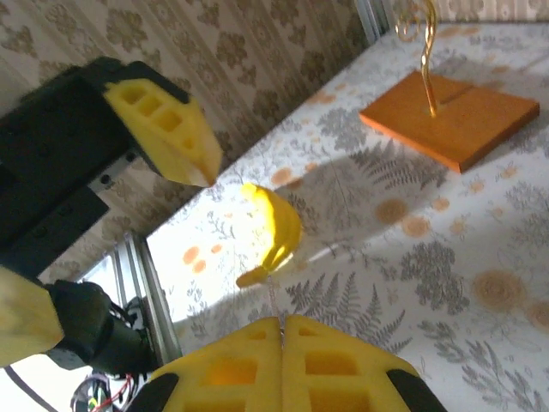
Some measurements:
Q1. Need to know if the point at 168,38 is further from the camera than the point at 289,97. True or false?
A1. False.

